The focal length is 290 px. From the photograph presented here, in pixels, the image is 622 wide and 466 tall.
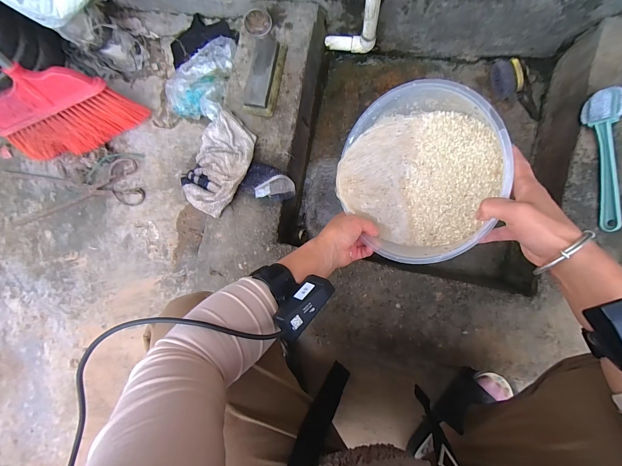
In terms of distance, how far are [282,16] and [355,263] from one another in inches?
18.89

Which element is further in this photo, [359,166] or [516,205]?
[359,166]

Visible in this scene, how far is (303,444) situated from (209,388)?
0.589ft

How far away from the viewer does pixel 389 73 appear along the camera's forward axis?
64.8 cm

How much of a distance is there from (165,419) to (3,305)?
2.898 feet

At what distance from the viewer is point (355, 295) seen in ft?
1.784

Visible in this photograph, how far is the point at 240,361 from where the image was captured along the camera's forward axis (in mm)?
288

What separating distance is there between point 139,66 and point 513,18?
2.456 ft

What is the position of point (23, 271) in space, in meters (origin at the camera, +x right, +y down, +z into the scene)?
(-0.716, 0.096, 0.735)

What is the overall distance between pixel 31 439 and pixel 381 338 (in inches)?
35.77

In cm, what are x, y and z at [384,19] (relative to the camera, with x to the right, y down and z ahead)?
(13.8, -40.1, 55.3)

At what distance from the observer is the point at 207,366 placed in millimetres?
256

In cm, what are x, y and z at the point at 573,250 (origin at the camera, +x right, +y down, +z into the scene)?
(23.6, 1.6, 26.4)

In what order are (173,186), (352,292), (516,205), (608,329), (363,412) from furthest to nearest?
1. (173,186)
2. (363,412)
3. (352,292)
4. (516,205)
5. (608,329)

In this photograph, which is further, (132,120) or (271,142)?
(132,120)

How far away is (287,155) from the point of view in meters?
0.560

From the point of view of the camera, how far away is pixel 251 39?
561 millimetres

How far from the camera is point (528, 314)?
1.596ft

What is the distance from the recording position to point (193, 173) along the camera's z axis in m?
0.558

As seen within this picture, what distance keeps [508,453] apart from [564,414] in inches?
2.97

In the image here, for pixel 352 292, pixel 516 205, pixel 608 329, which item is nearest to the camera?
pixel 608 329

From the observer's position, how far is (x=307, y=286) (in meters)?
0.323
